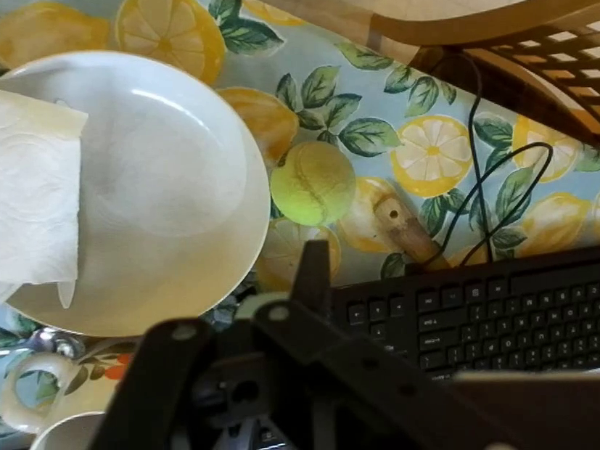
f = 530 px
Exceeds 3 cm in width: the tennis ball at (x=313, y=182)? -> yes
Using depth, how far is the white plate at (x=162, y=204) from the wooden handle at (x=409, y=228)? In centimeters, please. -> 21.1 cm
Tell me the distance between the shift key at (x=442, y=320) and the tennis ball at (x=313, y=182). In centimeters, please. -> 17.4 cm
